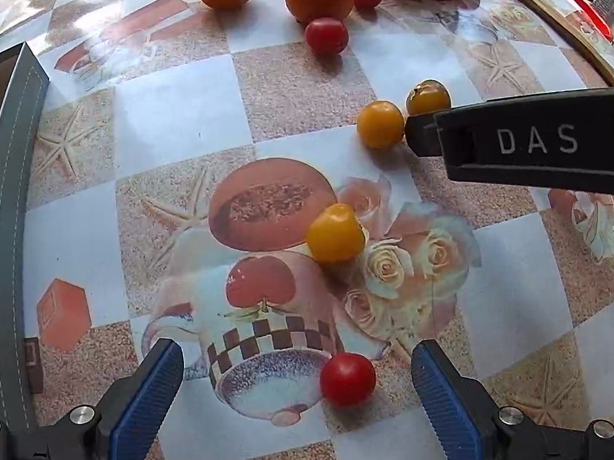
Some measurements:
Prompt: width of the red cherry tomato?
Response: 19 mm

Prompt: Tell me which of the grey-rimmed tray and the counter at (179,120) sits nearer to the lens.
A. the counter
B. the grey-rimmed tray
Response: B

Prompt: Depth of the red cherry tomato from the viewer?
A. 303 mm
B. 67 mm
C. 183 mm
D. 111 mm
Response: D

